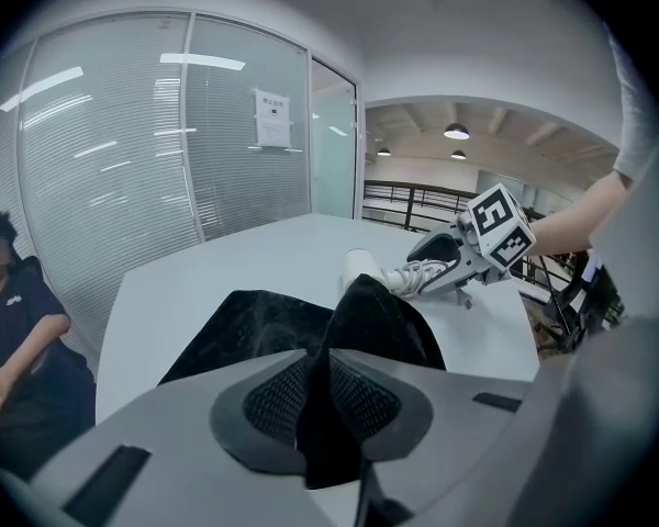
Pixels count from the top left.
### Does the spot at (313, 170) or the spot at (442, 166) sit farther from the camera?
the spot at (442, 166)

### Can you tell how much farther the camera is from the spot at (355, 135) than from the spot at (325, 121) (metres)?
about 0.41 m

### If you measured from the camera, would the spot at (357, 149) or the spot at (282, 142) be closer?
the spot at (282, 142)

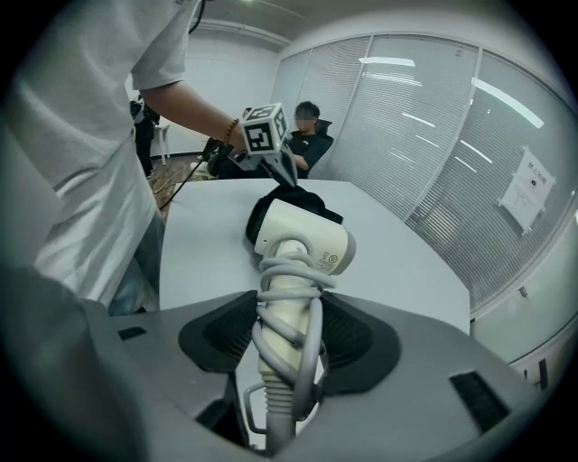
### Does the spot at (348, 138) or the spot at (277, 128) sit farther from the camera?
the spot at (348, 138)

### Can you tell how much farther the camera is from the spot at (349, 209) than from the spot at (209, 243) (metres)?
about 0.28 m

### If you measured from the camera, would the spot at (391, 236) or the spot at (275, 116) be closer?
the spot at (275, 116)

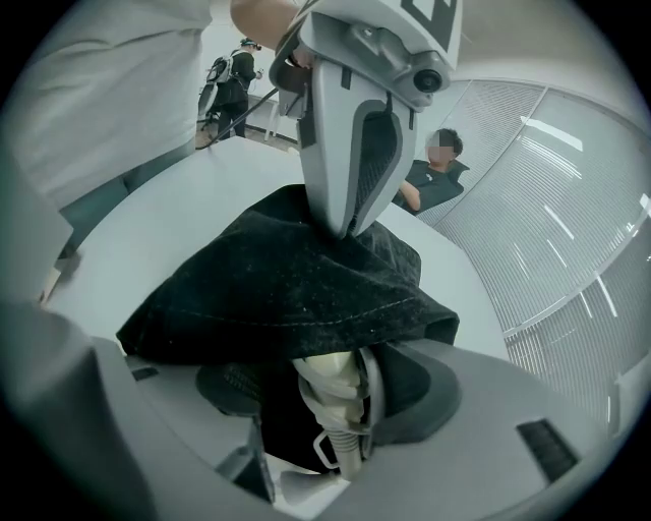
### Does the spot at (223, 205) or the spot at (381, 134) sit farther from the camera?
the spot at (223, 205)

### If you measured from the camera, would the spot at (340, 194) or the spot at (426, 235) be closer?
the spot at (340, 194)

